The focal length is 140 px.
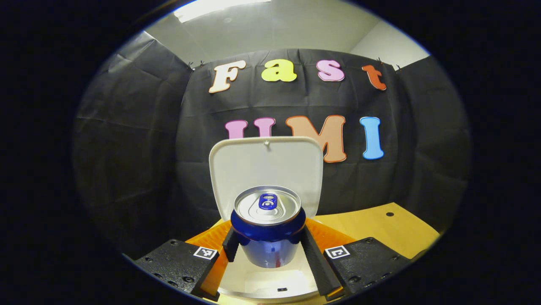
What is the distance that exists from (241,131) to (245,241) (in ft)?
2.357

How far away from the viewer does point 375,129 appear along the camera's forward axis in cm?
60.4

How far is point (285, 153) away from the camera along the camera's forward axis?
21.6cm

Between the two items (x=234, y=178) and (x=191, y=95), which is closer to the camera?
(x=234, y=178)

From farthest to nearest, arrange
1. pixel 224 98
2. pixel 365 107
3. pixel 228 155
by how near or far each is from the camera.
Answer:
pixel 224 98 > pixel 365 107 > pixel 228 155

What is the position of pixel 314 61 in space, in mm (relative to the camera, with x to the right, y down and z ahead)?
(299, -717, 671)

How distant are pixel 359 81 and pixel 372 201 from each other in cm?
87.8

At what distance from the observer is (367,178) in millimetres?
635

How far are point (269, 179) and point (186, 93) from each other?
3.434 ft

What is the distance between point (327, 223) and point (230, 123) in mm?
832

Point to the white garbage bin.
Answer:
(266, 283)

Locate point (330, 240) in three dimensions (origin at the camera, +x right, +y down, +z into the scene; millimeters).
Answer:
(49, 80, 79)

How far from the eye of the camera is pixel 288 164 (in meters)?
0.219

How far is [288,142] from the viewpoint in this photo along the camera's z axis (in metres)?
0.214

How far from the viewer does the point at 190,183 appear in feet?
2.648

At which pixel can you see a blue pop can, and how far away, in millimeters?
[268,228], 88 millimeters

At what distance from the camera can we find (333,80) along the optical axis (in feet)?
2.133

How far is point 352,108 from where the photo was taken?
63.5 cm

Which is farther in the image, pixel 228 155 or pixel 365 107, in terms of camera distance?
pixel 365 107
